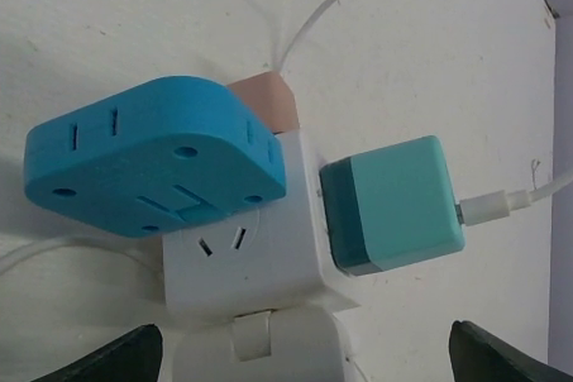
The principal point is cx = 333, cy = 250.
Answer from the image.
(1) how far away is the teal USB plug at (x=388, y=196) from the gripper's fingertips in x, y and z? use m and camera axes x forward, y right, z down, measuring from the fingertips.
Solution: (0.022, 0.027, -0.043)
